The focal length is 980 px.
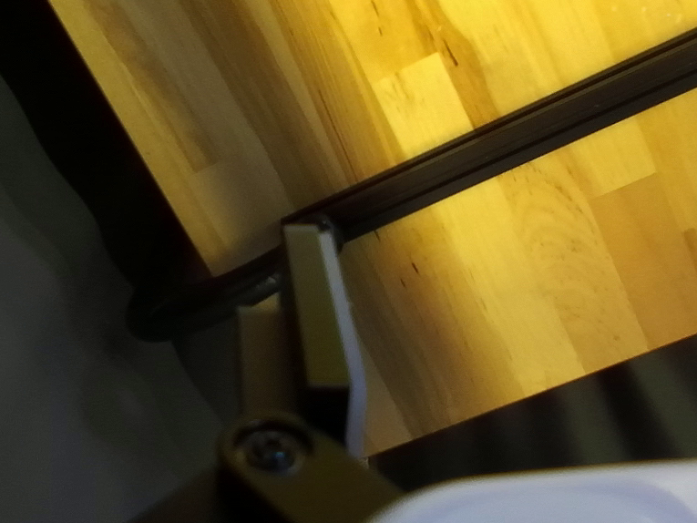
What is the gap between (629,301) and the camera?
1.748ft

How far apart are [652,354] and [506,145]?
14.9cm

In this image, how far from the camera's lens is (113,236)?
63.4 cm

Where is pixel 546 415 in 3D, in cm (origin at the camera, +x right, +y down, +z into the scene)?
(10.7, 8.6, 56.0)

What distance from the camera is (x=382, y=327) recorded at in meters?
0.533

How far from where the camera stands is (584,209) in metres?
0.512

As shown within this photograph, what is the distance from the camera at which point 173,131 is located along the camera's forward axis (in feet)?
1.589

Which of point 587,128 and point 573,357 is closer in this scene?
point 587,128

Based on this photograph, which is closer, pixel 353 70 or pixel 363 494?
pixel 363 494

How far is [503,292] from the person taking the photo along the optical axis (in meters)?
0.528

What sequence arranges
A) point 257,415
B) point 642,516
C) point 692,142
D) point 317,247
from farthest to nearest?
point 692,142 → point 317,247 → point 257,415 → point 642,516

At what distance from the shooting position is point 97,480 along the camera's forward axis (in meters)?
0.510

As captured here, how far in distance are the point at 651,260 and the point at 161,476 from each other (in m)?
0.302

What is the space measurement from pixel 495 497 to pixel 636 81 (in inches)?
17.13

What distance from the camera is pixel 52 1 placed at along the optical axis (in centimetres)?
44.9

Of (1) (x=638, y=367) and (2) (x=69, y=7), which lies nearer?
(2) (x=69, y=7)

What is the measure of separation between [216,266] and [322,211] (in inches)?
2.62

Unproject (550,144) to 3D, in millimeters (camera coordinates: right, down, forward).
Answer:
(96, -57, 491)

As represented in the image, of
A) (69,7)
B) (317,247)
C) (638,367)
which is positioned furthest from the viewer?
(638,367)

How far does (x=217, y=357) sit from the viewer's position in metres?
0.591

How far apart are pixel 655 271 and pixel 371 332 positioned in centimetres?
14.7

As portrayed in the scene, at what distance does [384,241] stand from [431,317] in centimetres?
5.1

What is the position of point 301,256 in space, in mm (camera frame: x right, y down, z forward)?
(-7, -1, 131)
